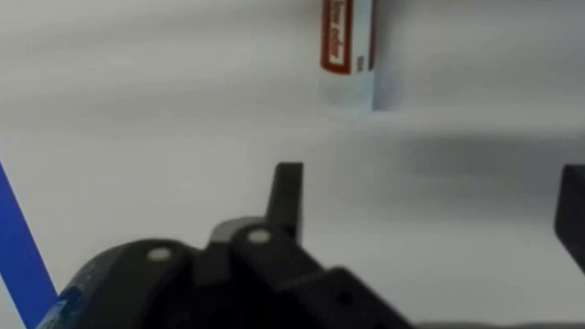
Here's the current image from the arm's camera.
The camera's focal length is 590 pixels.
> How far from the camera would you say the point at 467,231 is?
0.23 meters
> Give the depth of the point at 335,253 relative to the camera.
0.25 meters
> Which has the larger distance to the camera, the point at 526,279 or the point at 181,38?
the point at 526,279
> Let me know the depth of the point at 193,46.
0.20 meters
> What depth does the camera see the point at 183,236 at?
0.25 meters
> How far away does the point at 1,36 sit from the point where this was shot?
0.21 meters
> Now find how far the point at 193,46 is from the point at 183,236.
0.09 meters
